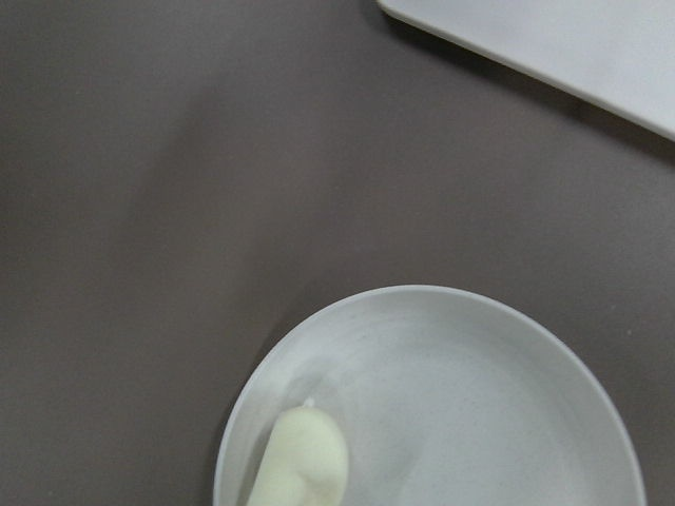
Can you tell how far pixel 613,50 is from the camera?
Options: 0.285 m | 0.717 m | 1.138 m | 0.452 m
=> 0.285 m
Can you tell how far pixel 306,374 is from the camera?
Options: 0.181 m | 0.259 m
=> 0.259 m
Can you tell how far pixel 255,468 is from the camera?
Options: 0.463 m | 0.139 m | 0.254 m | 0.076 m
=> 0.254 m
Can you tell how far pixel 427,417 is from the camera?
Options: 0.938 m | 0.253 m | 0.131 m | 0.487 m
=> 0.253 m
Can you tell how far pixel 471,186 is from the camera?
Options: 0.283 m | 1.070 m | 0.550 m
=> 0.283 m
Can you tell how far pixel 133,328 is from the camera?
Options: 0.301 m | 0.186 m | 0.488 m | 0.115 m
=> 0.301 m
